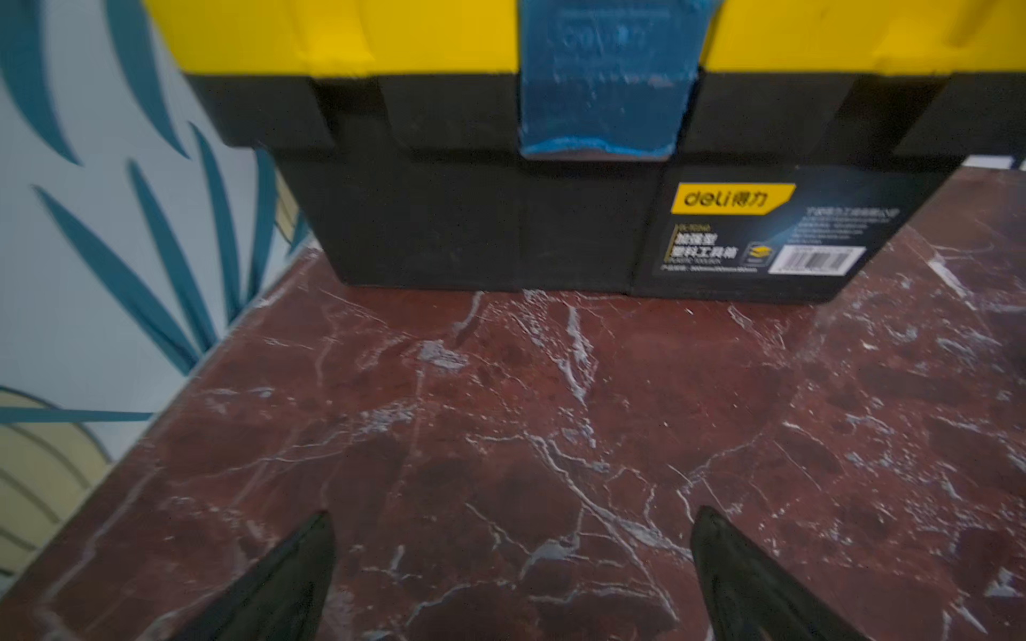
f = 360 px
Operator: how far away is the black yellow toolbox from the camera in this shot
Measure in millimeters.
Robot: 151
